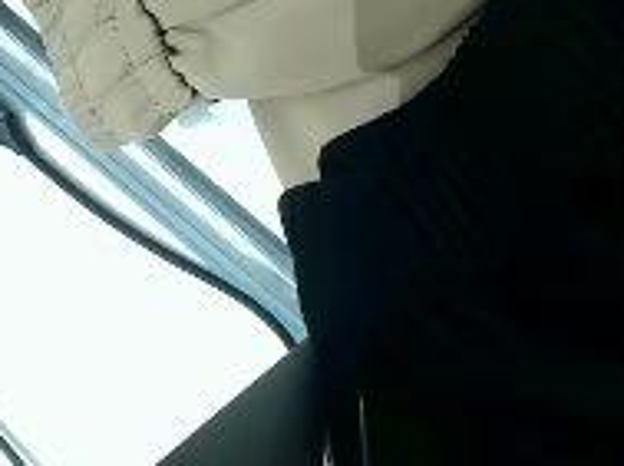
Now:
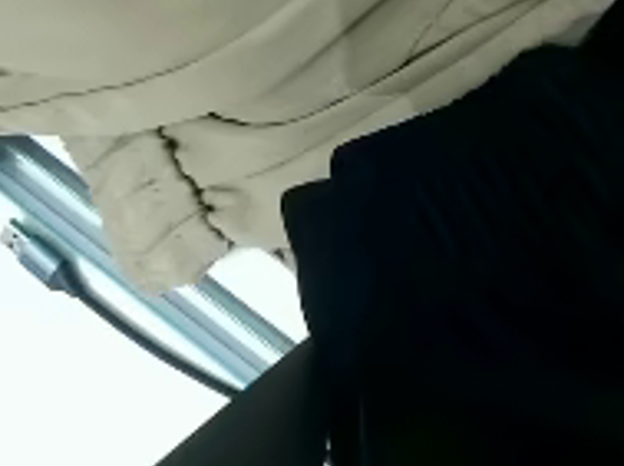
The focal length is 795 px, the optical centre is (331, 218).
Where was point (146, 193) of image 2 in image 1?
[104, 30]
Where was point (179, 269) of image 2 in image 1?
[136, 119]
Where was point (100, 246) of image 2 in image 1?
[49, 103]
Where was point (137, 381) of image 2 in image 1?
[82, 248]
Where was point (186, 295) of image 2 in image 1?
[140, 157]
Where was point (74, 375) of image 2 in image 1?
[15, 239]
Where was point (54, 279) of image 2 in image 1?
out of view
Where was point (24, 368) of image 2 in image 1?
out of view
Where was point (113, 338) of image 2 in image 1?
[60, 201]
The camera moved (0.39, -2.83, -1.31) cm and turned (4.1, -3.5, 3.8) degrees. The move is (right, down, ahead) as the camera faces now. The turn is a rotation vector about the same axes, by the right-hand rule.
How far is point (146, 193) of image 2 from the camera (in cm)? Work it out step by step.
Match in image 1: (104, 30)
Lens distortion: small
Corrected for the turn = (104, 30) rotated by (-4.1, 3.5, -3.8) degrees = (149, 105)
Shift in y = 105 - 193 = -88 px
Pixels from centre = 105 - 218 = -113 px
Depth = (focal length * move down - pixels from centre * move ahead) / shift = (795 * (-2.83) - (-113) * (-1.31)) / (-88) = (-2249.85 - 148.03) / (-88) = -2397.88 / (-88) = 27.2 cm
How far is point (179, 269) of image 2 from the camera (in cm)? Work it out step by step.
Match in image 1: (136, 119)
Lens distortion: small
Corrected for the turn = (136, 119) rotated by (-4.1, 3.5, -3.8) degrees = (184, 189)
Shift in y = 189 - 269 = -80 px
Pixels from centre = 189 - 218 = -29 px
Depth = (focal length * move down - pixels from centre * move ahead) / shift = (795 * (-2.83) - (-29) * (-1.31)) / (-80) = (-2249.85 - 37.99) / (-80) = -2287.84 / (-80) = 28.6 cm
